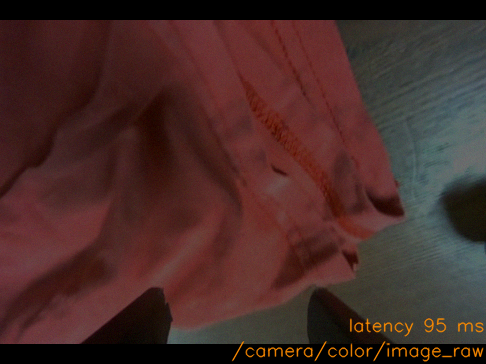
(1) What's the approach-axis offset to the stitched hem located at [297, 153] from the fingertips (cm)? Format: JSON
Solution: {"result_cm": 4.9}
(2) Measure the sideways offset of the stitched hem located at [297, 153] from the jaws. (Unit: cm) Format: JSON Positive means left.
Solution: {"left_cm": -2.4}
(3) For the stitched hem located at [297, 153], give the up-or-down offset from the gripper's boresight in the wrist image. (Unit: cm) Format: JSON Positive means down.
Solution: {"down_cm": -3.2}
